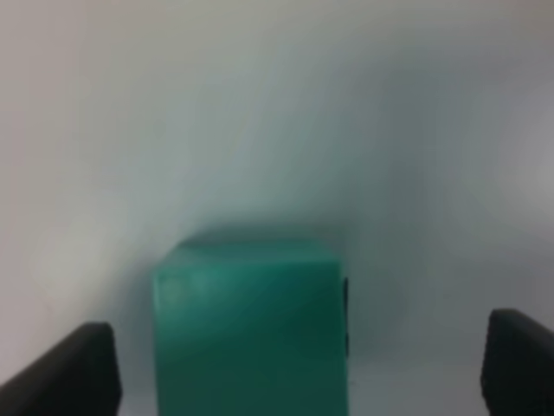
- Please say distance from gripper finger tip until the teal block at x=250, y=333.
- 0.017 m
